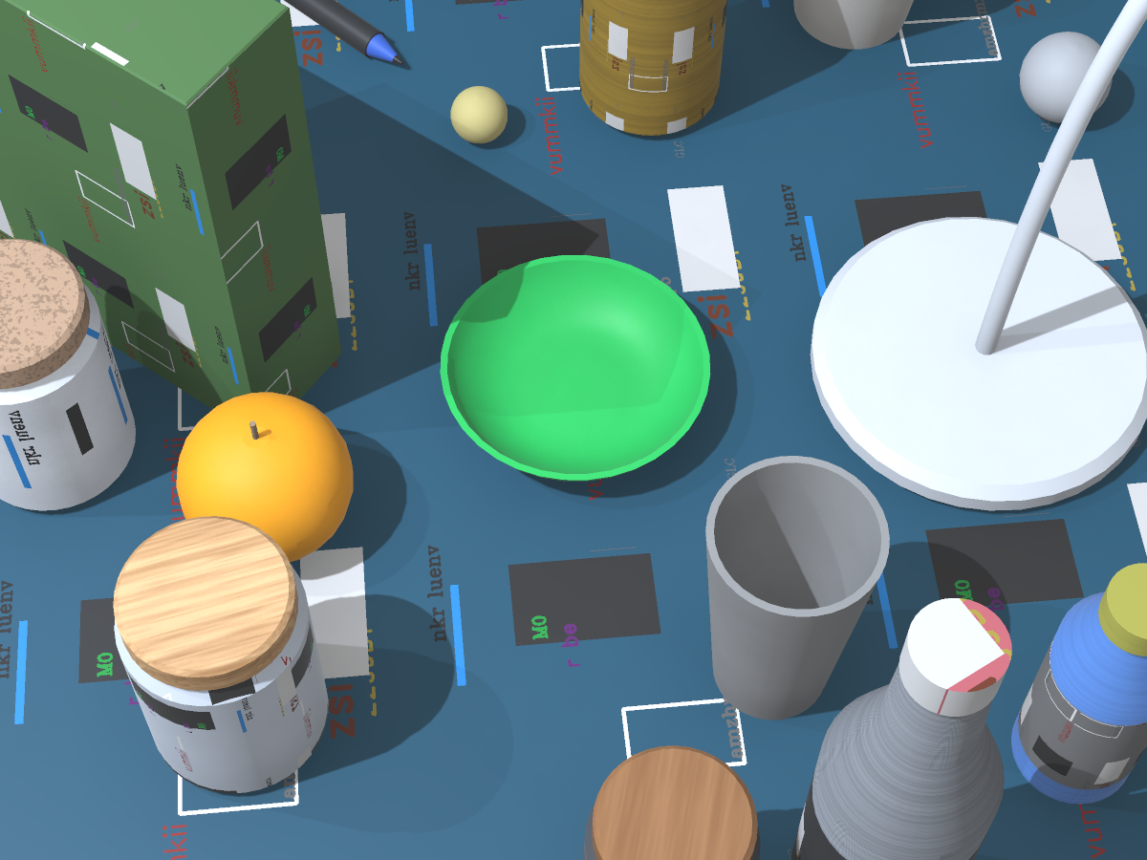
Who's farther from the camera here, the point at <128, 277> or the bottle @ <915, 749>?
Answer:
point at <128, 277>
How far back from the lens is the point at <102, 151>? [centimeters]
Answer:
78.4
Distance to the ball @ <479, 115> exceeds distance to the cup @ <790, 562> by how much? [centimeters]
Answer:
14.8
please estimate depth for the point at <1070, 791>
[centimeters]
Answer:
81.1
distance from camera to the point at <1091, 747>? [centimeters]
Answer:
77.4
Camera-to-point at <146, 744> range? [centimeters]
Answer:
82.9
